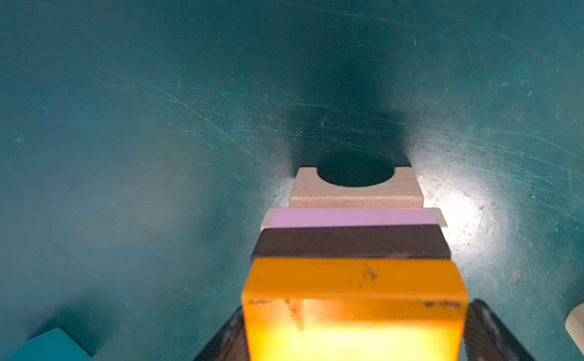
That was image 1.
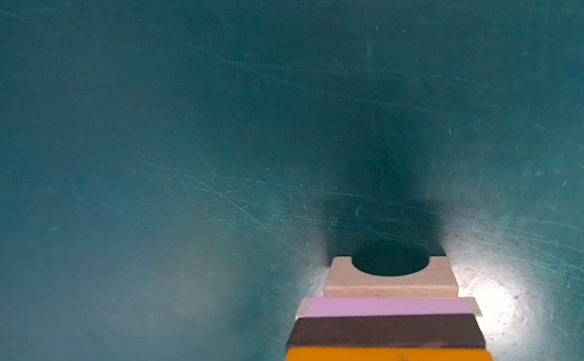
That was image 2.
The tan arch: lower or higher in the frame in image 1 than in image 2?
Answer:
higher
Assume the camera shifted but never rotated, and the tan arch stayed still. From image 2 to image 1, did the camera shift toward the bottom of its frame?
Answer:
yes
